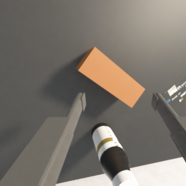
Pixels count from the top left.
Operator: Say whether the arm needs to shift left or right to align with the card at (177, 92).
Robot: right
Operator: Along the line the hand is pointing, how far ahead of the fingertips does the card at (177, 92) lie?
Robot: 15.3 cm
